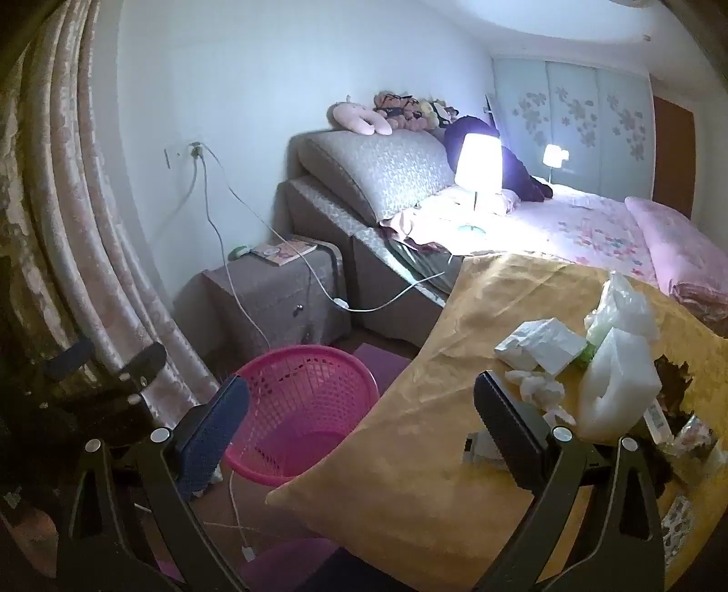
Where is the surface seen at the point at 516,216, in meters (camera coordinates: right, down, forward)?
(0.688, -0.370, 1.074)

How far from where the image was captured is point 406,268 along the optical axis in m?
0.974

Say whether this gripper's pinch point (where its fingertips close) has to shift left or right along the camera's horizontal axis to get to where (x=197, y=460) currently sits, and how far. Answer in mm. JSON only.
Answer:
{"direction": "left", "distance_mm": 51}

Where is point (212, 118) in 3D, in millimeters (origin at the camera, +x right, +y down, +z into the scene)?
(-588, -711, 816)

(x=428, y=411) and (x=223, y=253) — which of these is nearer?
(x=428, y=411)

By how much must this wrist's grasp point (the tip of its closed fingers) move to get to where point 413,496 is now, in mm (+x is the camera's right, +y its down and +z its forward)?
(34, 97, 26)

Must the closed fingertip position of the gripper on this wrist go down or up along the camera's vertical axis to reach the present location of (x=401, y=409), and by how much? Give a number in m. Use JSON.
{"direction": "down", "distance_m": 0.055}

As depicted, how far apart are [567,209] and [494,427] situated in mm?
1633

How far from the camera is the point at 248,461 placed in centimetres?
30.0

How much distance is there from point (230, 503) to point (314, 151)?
134.7cm

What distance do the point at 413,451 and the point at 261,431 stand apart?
0.283 metres

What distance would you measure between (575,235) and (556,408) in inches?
40.48

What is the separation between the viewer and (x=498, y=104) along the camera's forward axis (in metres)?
2.623

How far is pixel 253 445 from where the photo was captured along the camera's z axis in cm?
34.7

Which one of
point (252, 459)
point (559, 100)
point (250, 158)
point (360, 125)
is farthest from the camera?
point (559, 100)

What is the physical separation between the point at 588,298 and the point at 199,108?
1.286 metres

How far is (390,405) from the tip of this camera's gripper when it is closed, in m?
0.112

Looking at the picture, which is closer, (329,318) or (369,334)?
(329,318)

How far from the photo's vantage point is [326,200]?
1.099 metres

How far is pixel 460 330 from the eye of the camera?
11.57 inches

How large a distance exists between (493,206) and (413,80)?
1253 millimetres

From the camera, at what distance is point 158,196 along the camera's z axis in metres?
0.779

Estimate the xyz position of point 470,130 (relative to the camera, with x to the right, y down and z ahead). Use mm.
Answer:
(630, -984, 1330)

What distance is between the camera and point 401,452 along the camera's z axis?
0.186 metres

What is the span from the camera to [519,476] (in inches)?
2.46

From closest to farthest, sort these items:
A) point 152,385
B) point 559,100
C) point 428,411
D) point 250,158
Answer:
point 428,411, point 152,385, point 250,158, point 559,100

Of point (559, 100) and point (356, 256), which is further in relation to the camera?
point (559, 100)
